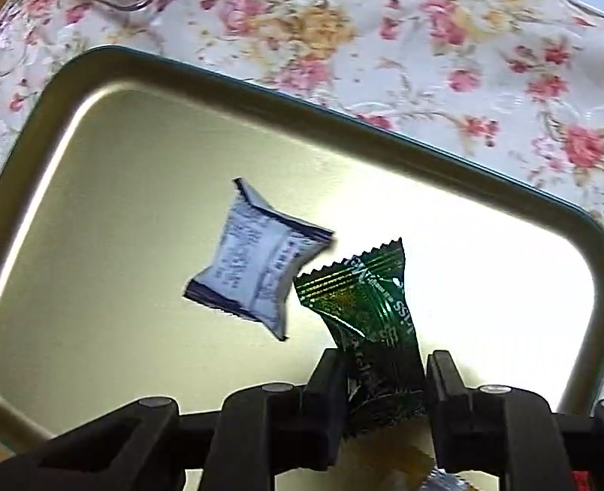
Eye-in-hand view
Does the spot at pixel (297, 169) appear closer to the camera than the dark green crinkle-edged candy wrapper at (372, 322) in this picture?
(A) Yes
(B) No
B
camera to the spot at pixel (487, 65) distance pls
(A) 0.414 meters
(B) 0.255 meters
B
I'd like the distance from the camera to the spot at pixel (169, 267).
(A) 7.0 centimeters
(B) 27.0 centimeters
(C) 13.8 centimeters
B
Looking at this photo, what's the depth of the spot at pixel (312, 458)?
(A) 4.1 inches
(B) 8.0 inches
A
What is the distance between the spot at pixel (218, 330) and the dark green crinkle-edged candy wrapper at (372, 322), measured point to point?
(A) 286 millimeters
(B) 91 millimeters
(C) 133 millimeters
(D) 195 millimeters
C
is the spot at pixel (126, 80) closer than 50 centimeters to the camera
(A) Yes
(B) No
A
